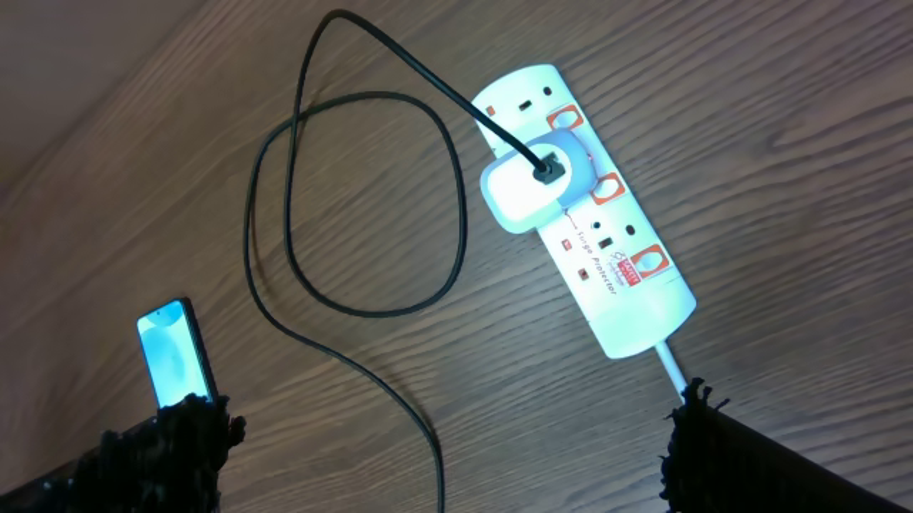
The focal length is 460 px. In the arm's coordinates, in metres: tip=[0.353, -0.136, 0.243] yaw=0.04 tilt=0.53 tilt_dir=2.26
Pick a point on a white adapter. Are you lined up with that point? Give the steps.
White adapter: at (578, 205)
Spot straight below the gripper: (571, 298)
Offset right in the picture ≈ 0.007 m
Offset up in the picture ≈ 0.064 m
Picture right, in the arm's axes = (cos(yaw), sin(yaw)) = (cos(0.04), sin(0.04)) = (0.999, 0.040)
Picture up, in the arm's axes = (-sin(yaw), cos(yaw)) = (-0.040, 0.999)
Move = offset right × picture right + offset up × picture up = 0.007 × (0.999, 0.040) + 0.064 × (-0.040, 0.999) = (0.004, 0.064) m
Goal = tip + move = (0.353, -0.136) + (0.004, 0.064) = (0.357, -0.072) m
Length of the move = √(0.004² + 0.064²) = 0.064 m
Lined up (within 0.02 m)? 0.064 ≥ 0.02, so no
